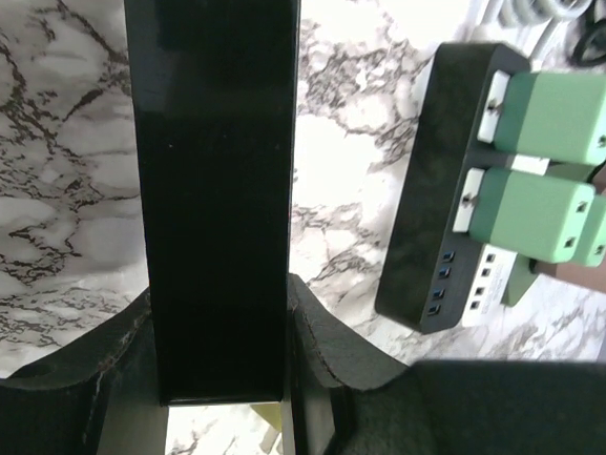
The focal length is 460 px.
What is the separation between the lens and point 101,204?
147mm

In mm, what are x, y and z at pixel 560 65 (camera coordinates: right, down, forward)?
(190, -121, 359)

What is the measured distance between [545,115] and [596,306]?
506 mm

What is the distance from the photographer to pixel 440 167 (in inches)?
9.77

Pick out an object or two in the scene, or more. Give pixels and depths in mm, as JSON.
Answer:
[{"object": "black socket block", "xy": [443, 189], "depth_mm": 247}]

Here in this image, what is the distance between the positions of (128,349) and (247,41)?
0.060 meters

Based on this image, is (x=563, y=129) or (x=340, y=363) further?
(x=563, y=129)

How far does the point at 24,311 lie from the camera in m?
0.138

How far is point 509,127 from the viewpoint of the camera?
246 mm

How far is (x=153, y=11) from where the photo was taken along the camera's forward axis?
0.075 m

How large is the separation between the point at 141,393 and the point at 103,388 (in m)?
0.026

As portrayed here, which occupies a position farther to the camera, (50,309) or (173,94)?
(50,309)

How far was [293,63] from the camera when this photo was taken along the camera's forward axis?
0.272 ft

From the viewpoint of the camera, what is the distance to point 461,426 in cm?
3.4

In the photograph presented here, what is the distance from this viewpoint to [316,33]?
0.625 feet

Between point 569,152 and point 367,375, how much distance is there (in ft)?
0.669

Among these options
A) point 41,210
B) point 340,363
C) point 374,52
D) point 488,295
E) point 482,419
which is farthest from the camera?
point 488,295

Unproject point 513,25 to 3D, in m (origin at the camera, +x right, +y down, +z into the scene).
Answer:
(0.129, -0.125, 0.295)
